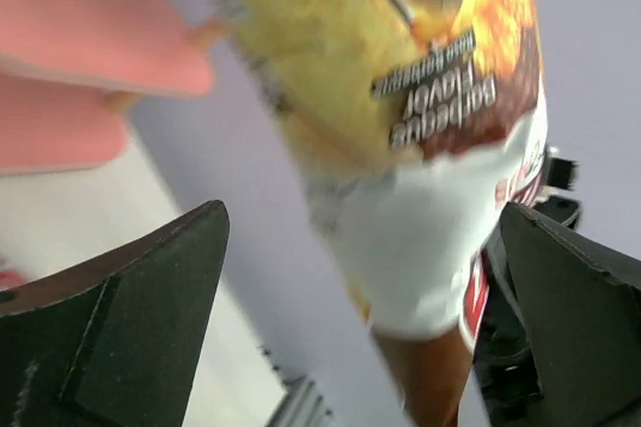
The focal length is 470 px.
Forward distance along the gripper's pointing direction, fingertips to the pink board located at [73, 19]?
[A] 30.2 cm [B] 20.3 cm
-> [A]
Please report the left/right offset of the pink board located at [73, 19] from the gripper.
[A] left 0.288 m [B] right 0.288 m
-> [A]
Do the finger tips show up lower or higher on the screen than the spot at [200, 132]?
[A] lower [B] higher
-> [A]
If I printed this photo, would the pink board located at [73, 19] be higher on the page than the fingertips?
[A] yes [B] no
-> [A]
